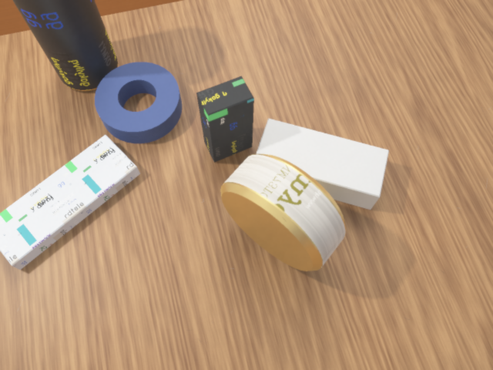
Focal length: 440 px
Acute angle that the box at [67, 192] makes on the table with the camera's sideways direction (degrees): 44°
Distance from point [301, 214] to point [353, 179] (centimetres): 8.7 centimetres
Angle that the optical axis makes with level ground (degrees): 66°
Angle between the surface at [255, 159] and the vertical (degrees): 43°
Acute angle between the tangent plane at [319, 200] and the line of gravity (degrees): 63°
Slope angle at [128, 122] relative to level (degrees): 0°
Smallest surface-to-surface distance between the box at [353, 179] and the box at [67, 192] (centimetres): 9.1 centimetres
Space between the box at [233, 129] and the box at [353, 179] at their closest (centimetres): 0.8 centimetres
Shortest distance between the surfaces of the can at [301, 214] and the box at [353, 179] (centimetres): 1.0 centimetres
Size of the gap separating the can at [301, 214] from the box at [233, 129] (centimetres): 3.1 centimetres
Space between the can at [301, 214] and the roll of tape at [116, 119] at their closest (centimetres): 8.4 centimetres
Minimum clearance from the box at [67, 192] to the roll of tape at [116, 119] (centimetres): 0.6 centimetres
